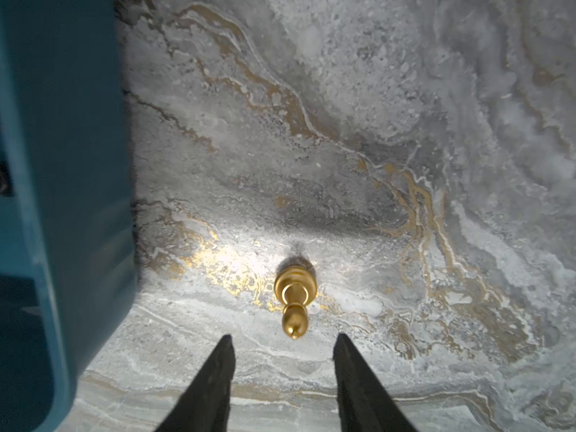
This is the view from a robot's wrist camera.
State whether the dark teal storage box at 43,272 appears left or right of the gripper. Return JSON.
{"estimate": "left"}
